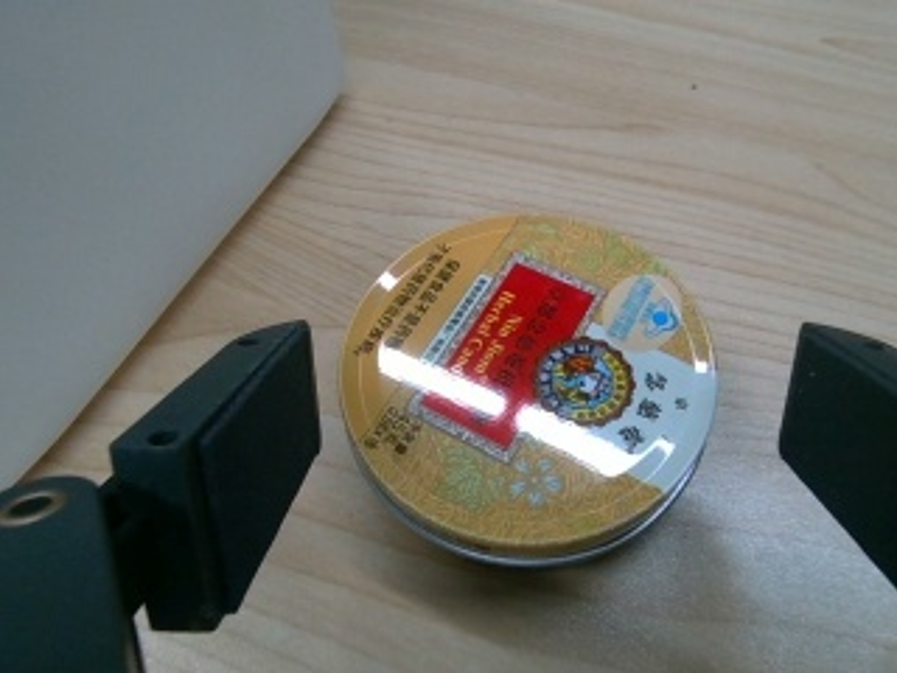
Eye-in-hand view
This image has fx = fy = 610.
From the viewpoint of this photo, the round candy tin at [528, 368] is 111 mm away.
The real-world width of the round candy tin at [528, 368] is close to 66 mm.
